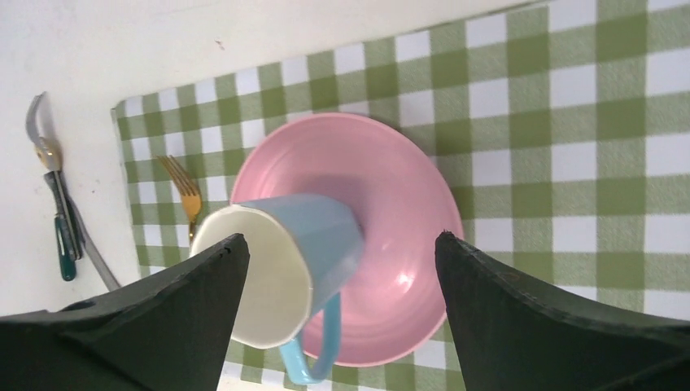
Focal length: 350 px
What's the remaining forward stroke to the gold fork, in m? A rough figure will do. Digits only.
0.16

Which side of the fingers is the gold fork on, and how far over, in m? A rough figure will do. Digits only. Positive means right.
-0.16

